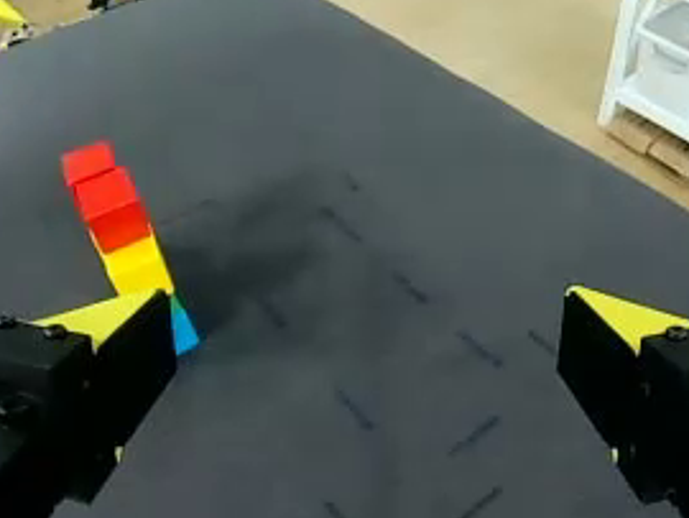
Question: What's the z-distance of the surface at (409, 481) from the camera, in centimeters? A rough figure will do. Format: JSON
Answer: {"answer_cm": 28}

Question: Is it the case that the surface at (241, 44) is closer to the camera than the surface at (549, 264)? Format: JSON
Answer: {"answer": false}

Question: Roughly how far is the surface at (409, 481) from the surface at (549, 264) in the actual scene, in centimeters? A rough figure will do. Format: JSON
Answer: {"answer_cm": 18}

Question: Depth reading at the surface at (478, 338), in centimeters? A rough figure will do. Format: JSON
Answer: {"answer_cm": 33}

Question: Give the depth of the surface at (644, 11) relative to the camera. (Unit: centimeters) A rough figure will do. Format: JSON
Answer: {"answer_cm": 129}

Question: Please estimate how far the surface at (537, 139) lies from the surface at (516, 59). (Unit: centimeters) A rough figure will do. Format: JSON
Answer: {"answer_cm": 164}

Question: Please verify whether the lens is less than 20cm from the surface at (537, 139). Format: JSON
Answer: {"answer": false}

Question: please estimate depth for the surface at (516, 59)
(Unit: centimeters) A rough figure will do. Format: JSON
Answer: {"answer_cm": 188}

